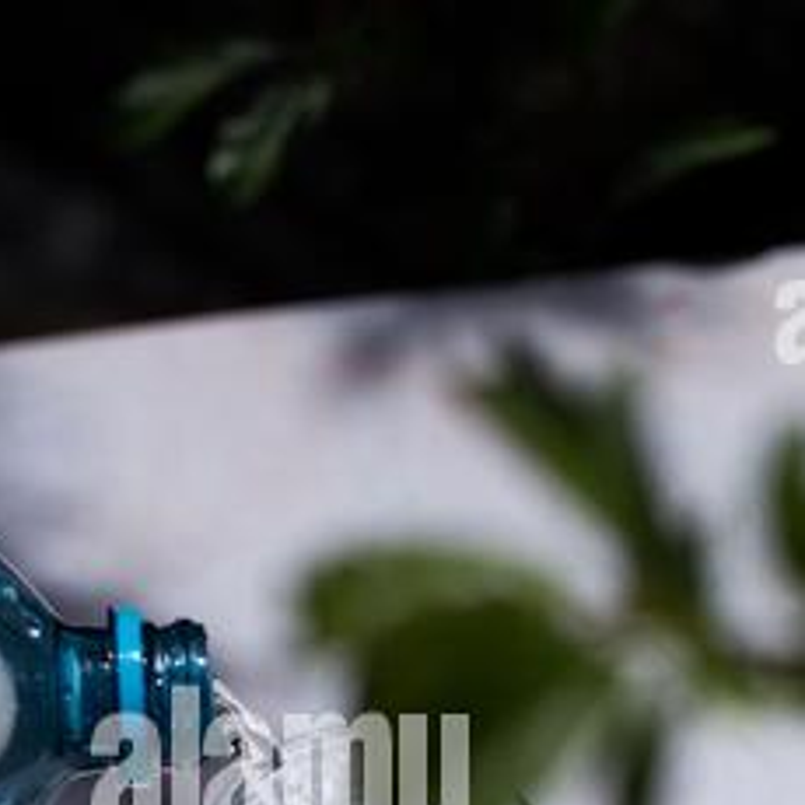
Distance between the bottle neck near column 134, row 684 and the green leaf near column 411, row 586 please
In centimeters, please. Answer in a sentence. A straight line from the bottle neck near column 134, row 684 to the green leaf near column 411, row 586 would be 30.1cm long.
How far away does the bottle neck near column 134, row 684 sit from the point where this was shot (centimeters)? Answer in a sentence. The bottle neck near column 134, row 684 lies at roughly 87.7cm from the camera.
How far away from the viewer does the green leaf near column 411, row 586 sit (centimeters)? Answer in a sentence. From the lens, the green leaf near column 411, row 586 is about 58.1cm away.
